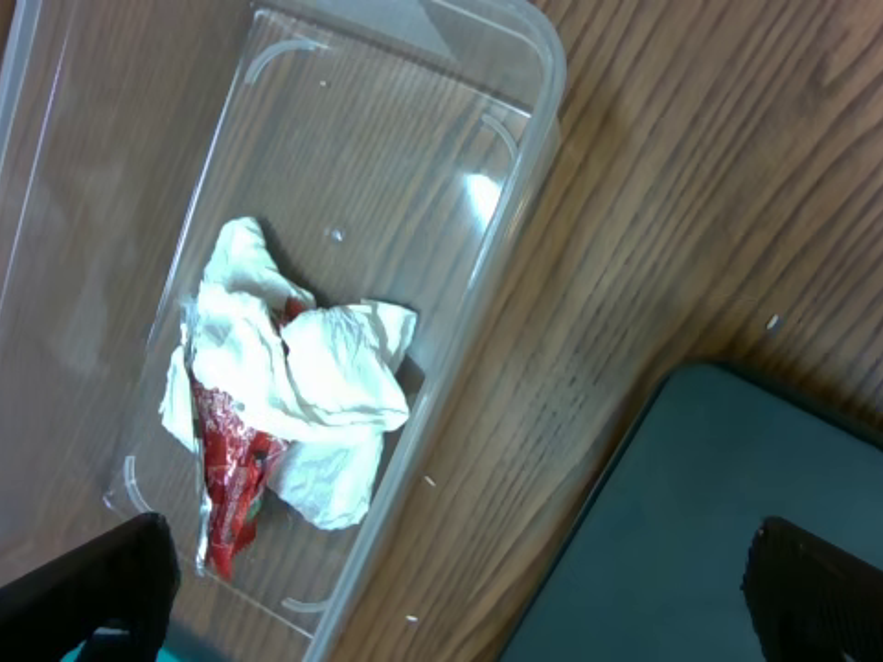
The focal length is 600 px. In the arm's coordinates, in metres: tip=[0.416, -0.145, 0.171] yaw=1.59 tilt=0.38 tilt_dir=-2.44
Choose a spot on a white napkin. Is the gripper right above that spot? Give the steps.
White napkin: pixel (319, 396)
Spot straight below the gripper: (558, 356)
Error right in the image ≈ -0.100 m
Error up in the image ≈ -0.016 m
Image right, in the arm's axes = (cos(yaw), sin(yaw)) = (cos(1.59), sin(1.59)) = (-0.019, 1.000)
Image up, in the arm's axes = (-sin(yaw), cos(yaw)) = (-1.000, -0.019)
Move = error right × image right + error up × image up = -0.100 × (-0.019, 1.000) + (-0.016) × (-1.000, -0.019) = (0.018, -0.100) m
Goal = tip + move = (0.416, -0.145) + (0.018, -0.100) = (0.434, -0.245) m
Length of the move = √(0.018² + (-0.100)²) = 0.102 m
Lined up (within 0.02 m)? 0.102 ≥ 0.02, so no
